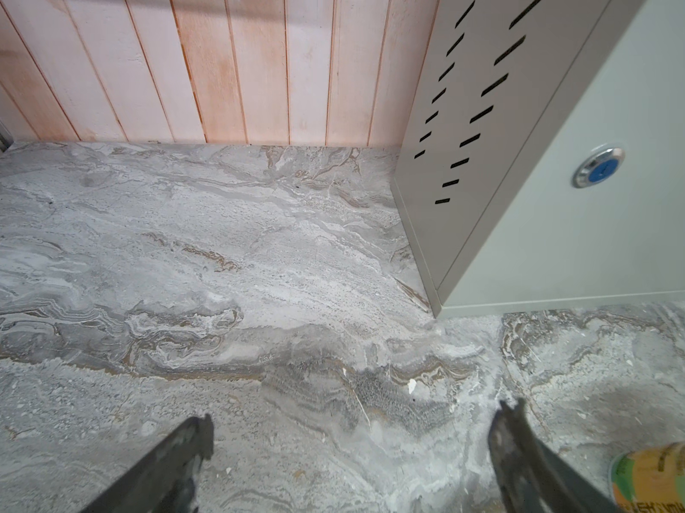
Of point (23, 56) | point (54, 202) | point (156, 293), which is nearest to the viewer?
point (156, 293)

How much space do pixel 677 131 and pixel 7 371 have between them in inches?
19.59

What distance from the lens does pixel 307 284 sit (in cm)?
31.5

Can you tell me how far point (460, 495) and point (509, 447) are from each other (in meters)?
0.18

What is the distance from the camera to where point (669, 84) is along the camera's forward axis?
0.473 feet

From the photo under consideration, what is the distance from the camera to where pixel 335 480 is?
0.692ft

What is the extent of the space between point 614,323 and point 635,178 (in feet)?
0.70

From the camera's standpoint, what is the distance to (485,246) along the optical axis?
0.724 ft

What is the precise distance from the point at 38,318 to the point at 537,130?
42.2cm

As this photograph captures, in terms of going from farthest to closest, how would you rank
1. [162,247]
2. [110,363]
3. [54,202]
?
[54,202] > [162,247] > [110,363]

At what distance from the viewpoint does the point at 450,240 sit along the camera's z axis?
26.6 cm

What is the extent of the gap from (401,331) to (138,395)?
23.5 cm

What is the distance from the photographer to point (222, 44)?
0.41 meters

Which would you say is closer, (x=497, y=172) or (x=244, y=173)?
(x=497, y=172)

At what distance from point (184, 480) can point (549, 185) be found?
22.8 centimetres

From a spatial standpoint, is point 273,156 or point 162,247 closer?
point 162,247

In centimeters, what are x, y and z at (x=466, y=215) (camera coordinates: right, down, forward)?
(10.3, -3.2, 23.9)

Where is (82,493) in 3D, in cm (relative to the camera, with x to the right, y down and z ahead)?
(-17.7, 15.1, 19.4)

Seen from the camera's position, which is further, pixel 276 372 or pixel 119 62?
pixel 119 62

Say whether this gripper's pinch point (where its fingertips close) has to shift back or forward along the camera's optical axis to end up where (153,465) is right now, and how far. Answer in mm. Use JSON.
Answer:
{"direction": "back", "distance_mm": 25}

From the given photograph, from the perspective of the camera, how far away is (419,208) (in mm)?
332

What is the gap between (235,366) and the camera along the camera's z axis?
255mm

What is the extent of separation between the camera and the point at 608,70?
13.5 cm

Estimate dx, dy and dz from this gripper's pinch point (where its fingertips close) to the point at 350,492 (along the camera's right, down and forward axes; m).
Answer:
(0.006, 0.109, 0.114)

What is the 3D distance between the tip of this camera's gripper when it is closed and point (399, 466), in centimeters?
16.7

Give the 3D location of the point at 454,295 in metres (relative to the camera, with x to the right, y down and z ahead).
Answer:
(0.107, 0.036, 0.274)

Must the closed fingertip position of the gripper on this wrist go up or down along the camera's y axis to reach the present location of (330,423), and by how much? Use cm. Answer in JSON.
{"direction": "down", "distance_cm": 7.5}
